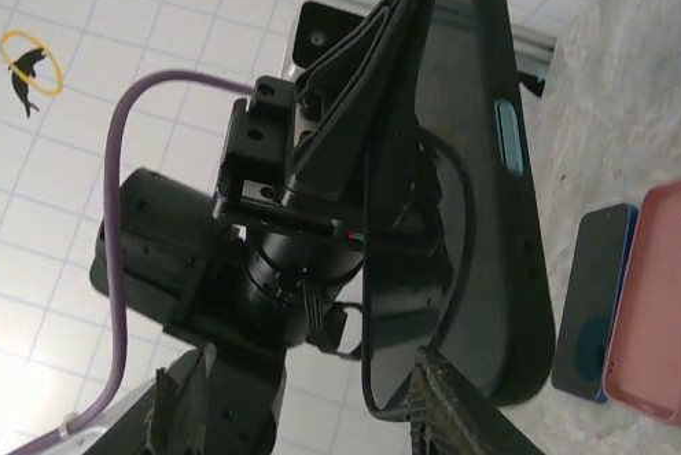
- Gust hitting the dark blue phone seen at (596,297) on its centre-facing side: would it move left or right in the photo?
A) left
B) right
- B
- If you rotated the image a full 360 degrees, which side of the dark blue phone seen at (596,297) would the cased phone seen at (466,139) be on, left or right?
A) right
B) left
- B
- If someone blew on the cased phone seen at (466,139) from the side facing the middle of the photo, which way would it drift in the image, left or right?
A) right
B) left
- A
- Cropping away the half of the image without the part of the pink case seen at (673,297), which half would be kept, left or right?
A) right
B) left
- A
